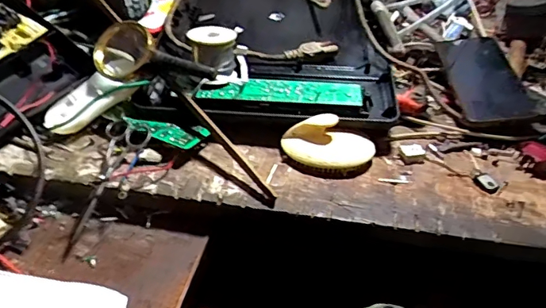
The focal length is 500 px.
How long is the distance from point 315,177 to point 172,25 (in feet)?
0.967

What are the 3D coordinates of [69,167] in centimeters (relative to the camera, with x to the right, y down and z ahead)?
(-19.8, 1.3, 48.2)

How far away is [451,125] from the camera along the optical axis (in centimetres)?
57.5

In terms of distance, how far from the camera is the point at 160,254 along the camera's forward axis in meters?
0.443

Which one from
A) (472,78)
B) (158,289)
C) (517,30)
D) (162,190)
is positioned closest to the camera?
(158,289)

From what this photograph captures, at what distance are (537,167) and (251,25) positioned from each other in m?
0.574

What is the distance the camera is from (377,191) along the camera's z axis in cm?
47.7

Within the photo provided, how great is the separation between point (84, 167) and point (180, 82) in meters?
0.138

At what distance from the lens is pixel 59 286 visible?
0.358m

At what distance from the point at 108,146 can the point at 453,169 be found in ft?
1.150

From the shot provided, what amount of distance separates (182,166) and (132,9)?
0.730 ft

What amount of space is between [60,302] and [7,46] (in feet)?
1.021

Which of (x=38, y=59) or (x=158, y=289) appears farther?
(x=38, y=59)

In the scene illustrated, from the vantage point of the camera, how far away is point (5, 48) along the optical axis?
20.63 inches

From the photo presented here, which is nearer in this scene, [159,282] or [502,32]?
[159,282]

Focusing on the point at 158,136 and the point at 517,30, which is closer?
the point at 158,136

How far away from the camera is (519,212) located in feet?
1.513

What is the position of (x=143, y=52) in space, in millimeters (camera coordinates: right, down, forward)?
(-139, -108, 531)

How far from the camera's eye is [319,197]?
1.524ft

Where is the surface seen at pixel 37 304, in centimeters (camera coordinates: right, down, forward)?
(-16.3, 10.4, 34.5)

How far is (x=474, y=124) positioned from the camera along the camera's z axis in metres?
0.532

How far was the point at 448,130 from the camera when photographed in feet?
1.815

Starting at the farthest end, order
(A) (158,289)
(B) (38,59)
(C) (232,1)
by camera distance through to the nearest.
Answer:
(C) (232,1) > (B) (38,59) > (A) (158,289)
